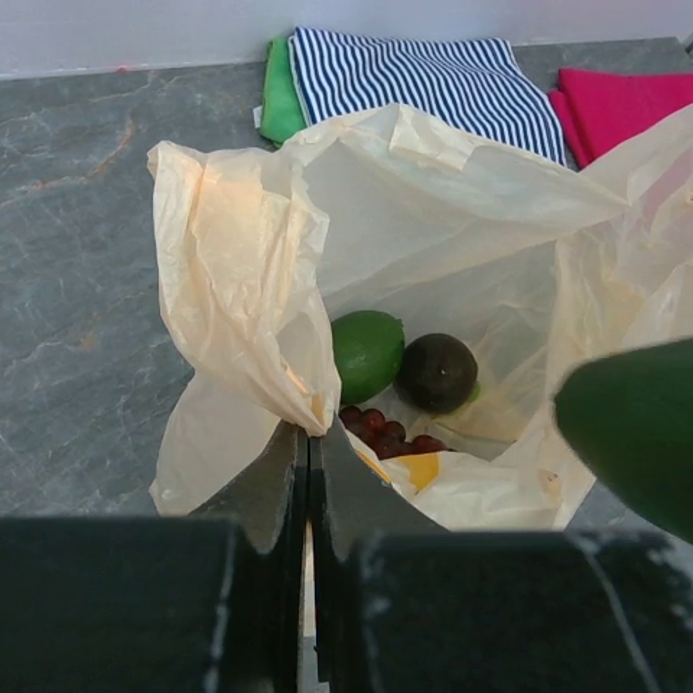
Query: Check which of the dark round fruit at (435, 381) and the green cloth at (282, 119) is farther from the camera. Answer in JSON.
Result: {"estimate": "green cloth"}
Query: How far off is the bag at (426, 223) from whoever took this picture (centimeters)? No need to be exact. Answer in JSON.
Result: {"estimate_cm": 28}
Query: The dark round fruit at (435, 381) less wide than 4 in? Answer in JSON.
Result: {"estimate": true}
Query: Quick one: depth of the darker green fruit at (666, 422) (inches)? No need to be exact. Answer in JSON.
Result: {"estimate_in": 6}
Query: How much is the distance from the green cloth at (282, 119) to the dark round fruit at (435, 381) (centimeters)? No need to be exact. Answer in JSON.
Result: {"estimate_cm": 29}
